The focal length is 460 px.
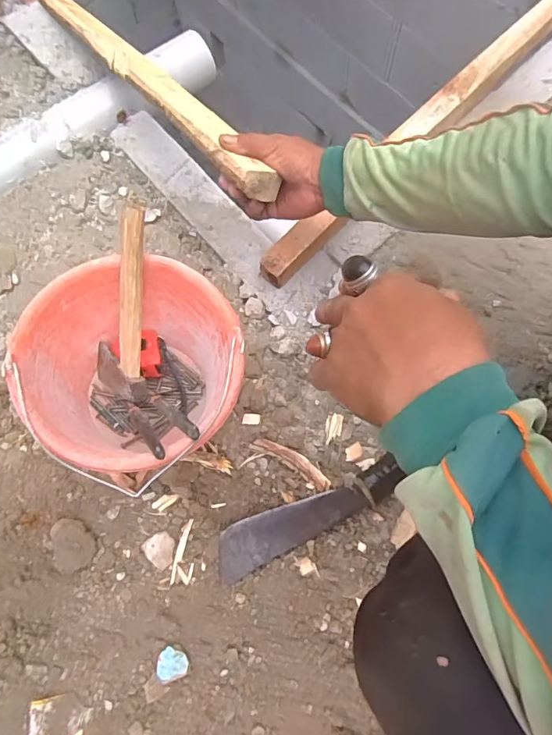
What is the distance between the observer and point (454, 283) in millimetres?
683

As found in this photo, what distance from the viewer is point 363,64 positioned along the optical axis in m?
1.426

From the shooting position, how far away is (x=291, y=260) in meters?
0.639

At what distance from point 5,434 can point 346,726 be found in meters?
0.547

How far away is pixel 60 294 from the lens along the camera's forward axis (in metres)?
0.522

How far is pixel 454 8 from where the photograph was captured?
3.597 ft

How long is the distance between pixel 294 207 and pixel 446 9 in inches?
37.44

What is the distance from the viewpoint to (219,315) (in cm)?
54.7

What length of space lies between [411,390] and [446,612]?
11.8 cm

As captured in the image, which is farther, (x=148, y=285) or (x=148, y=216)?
(x=148, y=216)

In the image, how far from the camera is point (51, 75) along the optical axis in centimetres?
78.1

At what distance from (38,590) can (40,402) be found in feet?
0.708

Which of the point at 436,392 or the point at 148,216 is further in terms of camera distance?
the point at 148,216

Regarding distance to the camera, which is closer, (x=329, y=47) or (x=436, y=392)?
(x=436, y=392)

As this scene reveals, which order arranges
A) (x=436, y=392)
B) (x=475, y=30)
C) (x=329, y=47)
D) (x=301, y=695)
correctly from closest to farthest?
(x=436, y=392)
(x=301, y=695)
(x=475, y=30)
(x=329, y=47)

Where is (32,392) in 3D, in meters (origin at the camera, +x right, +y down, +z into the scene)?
(-0.255, 0.027, 0.486)

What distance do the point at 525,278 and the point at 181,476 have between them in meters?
0.566

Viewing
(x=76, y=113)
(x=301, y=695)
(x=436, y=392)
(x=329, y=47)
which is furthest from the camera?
(x=329, y=47)

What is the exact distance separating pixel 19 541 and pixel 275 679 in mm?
334

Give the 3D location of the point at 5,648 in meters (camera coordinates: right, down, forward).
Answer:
(-0.282, 0.293, 0.481)

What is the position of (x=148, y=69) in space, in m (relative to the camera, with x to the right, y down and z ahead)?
(-0.174, -0.407, 0.637)

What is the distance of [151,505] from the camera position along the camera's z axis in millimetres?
587

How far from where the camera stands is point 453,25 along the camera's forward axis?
1.130 m
